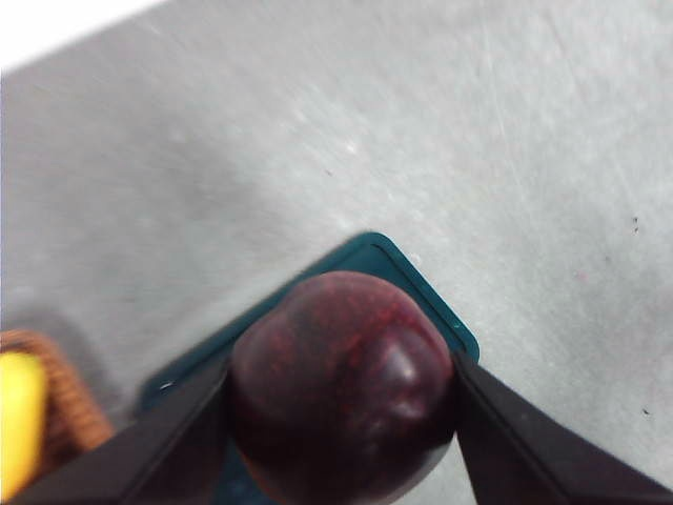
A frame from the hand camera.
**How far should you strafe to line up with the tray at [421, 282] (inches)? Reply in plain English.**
The lateral shift required before the jaws line up with the tray at [421, 282] is 2.9 in right.

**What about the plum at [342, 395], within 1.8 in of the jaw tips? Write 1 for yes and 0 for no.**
1

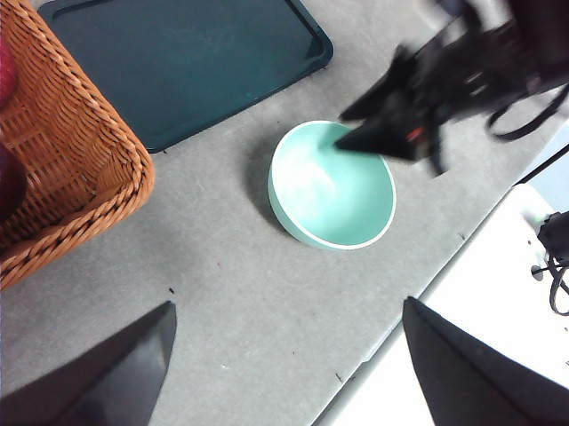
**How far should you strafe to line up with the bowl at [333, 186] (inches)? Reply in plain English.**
The lateral shift required before the jaws line up with the bowl is 1.7 in right.

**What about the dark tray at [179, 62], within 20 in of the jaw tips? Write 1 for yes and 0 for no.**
1

